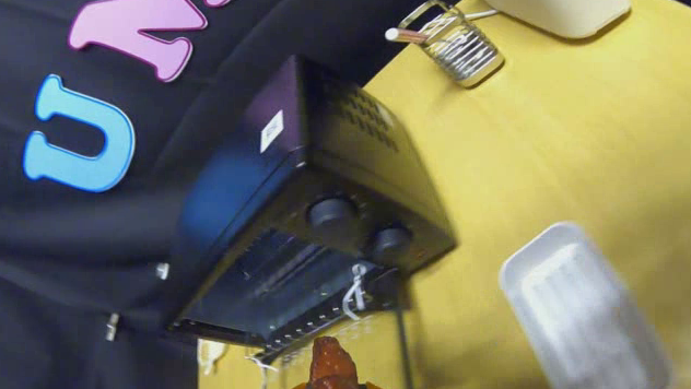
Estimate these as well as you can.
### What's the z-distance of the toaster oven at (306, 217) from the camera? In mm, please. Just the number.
257

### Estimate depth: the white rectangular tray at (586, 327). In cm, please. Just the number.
19.4

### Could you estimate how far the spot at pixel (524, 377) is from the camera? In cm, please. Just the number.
21.6

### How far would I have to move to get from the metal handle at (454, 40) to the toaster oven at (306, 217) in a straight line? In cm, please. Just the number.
31.2

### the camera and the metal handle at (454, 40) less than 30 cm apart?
No

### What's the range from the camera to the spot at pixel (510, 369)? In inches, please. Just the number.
9.0

